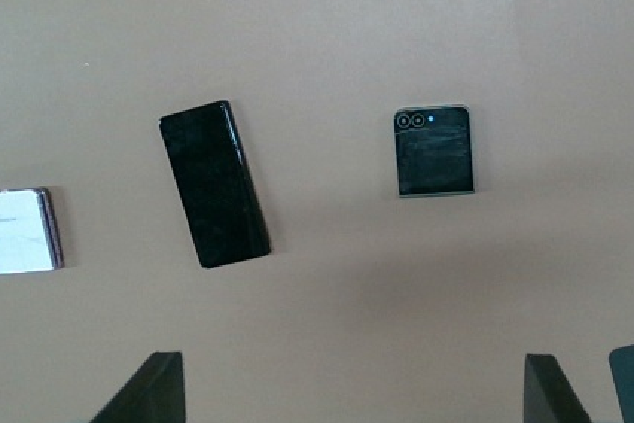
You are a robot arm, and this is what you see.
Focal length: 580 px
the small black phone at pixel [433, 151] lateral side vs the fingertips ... right
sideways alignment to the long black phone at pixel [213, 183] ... left: 16.5 centimeters
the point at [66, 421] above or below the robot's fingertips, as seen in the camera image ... below
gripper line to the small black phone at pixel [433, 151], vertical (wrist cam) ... up: 2.7 centimeters
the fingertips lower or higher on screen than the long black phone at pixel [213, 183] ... lower
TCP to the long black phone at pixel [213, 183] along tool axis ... 40.3 centimeters
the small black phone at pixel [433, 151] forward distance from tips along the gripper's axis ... 38.5 centimeters
